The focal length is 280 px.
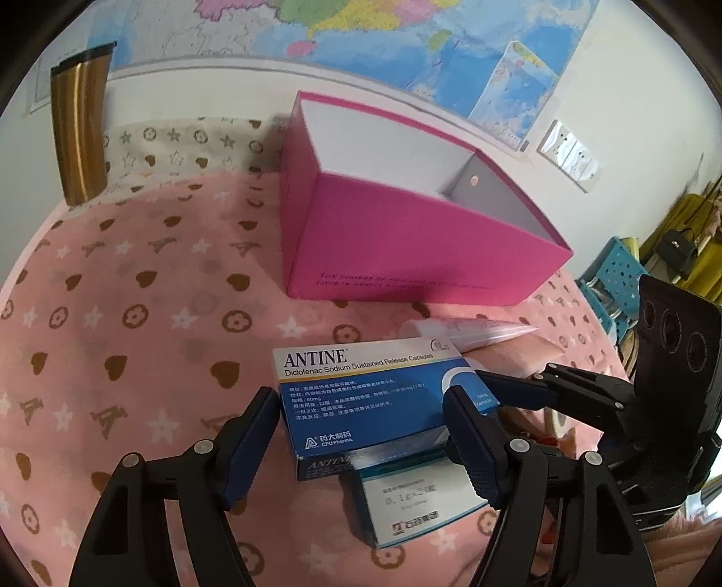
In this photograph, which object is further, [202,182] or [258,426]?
[202,182]

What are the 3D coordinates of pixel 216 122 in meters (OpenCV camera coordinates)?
(-0.190, -0.255, 0.259)

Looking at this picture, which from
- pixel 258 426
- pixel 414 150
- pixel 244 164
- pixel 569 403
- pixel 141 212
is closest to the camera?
pixel 258 426

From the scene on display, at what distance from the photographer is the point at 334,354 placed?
0.424 feet

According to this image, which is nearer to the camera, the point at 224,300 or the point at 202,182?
the point at 224,300

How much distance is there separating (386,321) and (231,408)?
5.38 inches

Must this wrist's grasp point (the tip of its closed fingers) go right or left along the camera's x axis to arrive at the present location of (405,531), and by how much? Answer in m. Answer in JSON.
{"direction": "right", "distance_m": 0.023}

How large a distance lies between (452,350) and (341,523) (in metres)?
0.12

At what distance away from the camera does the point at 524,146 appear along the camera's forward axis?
383 mm

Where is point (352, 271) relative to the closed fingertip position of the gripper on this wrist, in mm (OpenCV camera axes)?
(-7, -67, 64)

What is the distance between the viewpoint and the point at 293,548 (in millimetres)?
105

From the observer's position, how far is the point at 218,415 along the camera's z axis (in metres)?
0.14

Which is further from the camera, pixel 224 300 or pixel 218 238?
pixel 218 238

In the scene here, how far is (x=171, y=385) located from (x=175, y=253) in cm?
11.8

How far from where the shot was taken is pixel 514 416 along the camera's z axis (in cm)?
19.6

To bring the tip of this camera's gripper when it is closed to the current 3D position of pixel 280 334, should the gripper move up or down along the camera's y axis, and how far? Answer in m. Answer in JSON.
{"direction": "up", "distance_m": 0.023}

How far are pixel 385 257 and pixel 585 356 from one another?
360 mm

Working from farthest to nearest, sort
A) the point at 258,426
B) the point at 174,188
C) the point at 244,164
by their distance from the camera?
1. the point at 244,164
2. the point at 174,188
3. the point at 258,426

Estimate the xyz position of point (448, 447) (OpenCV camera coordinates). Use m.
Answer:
(0.047, 0.070, 0.134)

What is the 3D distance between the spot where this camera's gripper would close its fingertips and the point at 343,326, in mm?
83

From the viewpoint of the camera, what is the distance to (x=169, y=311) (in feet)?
0.53

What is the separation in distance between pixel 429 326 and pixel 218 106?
386 mm

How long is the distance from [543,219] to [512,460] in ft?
1.06

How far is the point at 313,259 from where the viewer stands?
17.6cm

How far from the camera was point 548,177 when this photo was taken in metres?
0.44

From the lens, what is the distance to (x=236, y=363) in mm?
160

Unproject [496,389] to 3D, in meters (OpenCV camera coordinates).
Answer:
(0.078, 0.041, 0.144)
